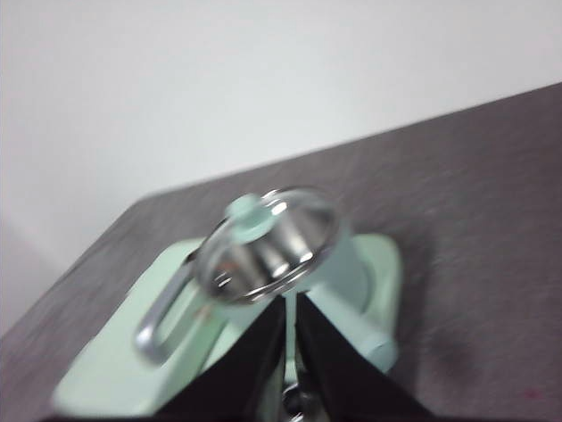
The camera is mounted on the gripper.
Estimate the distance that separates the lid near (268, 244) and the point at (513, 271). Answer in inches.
9.7 inches
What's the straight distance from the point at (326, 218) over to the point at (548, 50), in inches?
19.4 inches
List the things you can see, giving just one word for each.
lid, knob, pot, handle, tray, gripper, surface, wall
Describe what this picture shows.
A blurry, tilted view shows a shiny metal lid with a pale green knob on a pale green pot, resting on a pale green tray-like object with a metal handle on a dark surface, with black gripper parts at the bottom edge and a plain light wall behind.
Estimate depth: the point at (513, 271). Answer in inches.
15.8 inches
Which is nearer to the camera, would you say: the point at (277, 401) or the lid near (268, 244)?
The point at (277, 401)
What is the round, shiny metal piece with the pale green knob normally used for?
It looks like a lid, which is normally used to cover a pot or other container.
